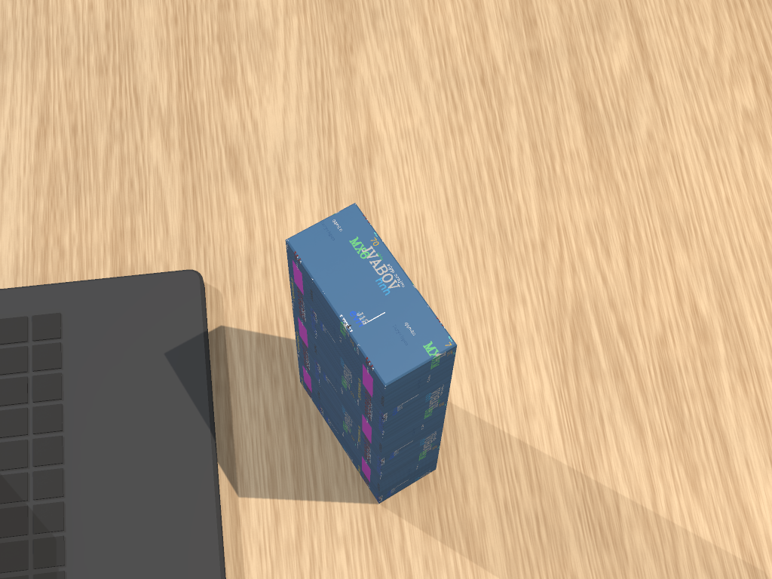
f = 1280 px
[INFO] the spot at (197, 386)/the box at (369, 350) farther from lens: The spot at (197, 386)
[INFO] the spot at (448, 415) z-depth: 73 cm
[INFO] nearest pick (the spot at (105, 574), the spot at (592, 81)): The spot at (105, 574)
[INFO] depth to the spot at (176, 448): 71 cm
